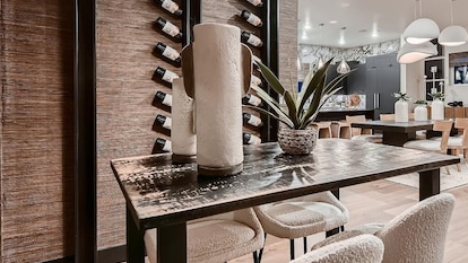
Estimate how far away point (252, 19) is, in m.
2.580
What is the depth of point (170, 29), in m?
2.225
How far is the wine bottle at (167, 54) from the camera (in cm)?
221.9
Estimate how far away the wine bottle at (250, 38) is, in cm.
254.9
